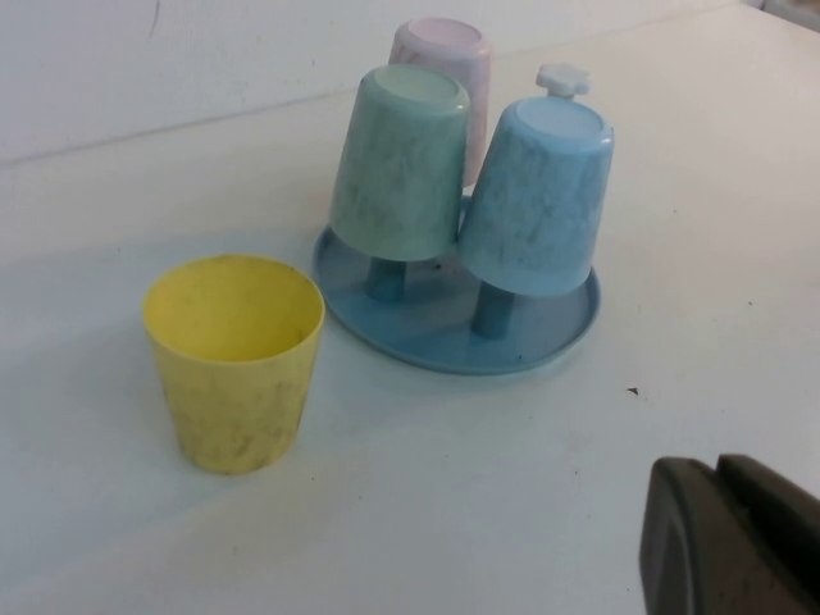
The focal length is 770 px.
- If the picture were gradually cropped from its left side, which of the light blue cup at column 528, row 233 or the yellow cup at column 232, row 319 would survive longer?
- the light blue cup
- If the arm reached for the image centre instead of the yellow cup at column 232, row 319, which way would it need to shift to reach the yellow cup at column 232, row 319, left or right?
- left
